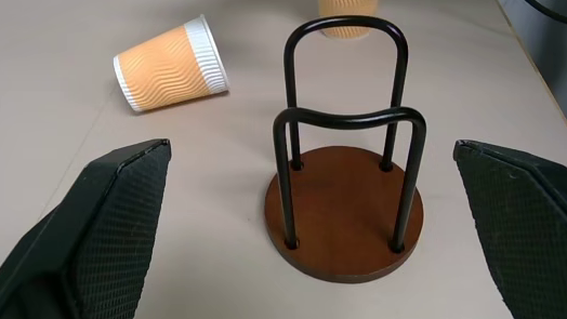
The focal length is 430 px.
Operator: Roughly how long would you say the paper cup at (176, 67) is?
A. 4.5 cm
B. 15.1 cm
C. 8.2 cm
Robot: C
Operator: Teleop here, how wide is the paper cup at (176, 67) so I can set the jaws?
A. 5.7 cm
B. 1.7 cm
C. 3.1 cm
D. 10.3 cm
Robot: A
Operator: What distance separates the holder from the camera?
A. 16.9 cm
B. 25.2 cm
Robot: B
Operator: The paper cup at (176, 67) is how far from the camera?
A. 34.4 cm
B. 18.5 cm
C. 5.3 cm
D. 9.9 cm
Robot: A
